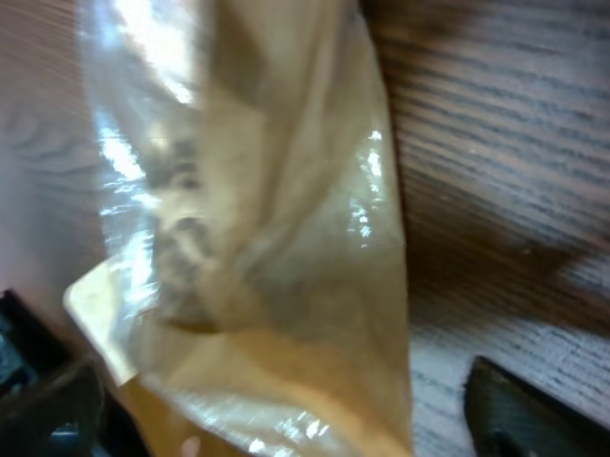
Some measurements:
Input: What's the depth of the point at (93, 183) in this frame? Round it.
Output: 21 cm
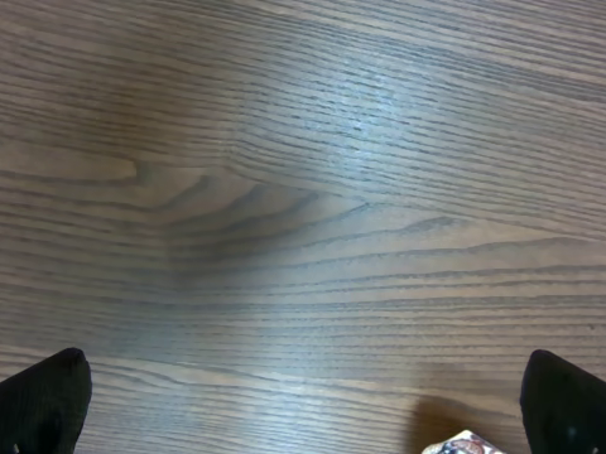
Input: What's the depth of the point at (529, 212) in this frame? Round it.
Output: 26 cm
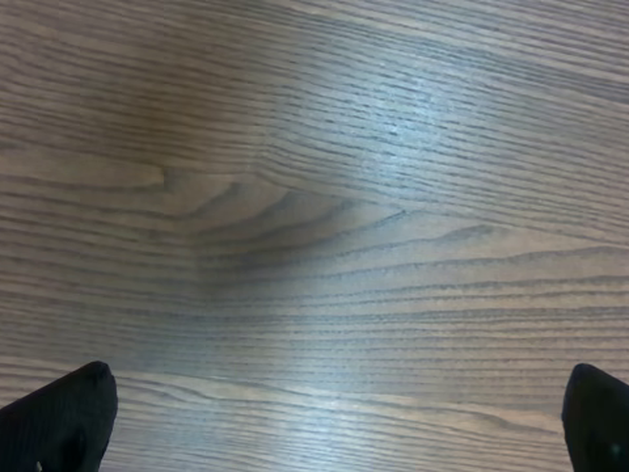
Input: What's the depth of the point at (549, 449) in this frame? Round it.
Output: 29 cm
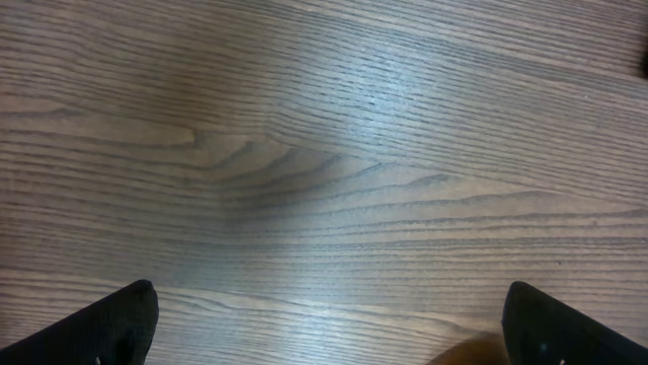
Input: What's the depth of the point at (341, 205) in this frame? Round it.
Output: 25 cm
